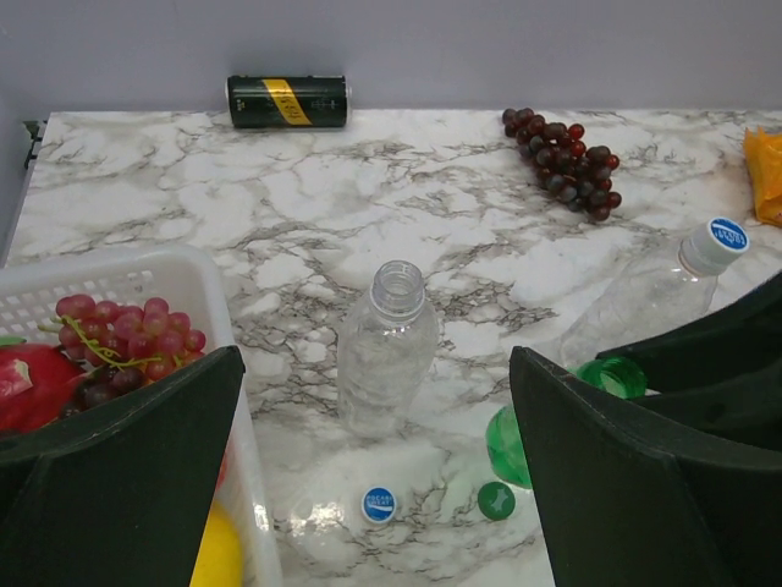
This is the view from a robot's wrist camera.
**Question:** Would an on-camera flash light the green bottle at column 617, row 376 more strongly than the green cap at column 495, row 495?
Options: no | yes
**Answer:** yes

**Question:** After the green bottle at column 617, row 376 and the green cap at column 495, row 495 trade places, the green cap at column 495, row 495 ends up on which side of where it started in the image, left or right?
Options: right | left
**Answer:** right

**Question:** To drag a cursor across this photo from the green cap at column 495, row 495 to the green bottle at column 617, row 376, which way would you move the mouse, left or right?
Options: left | right
**Answer:** right

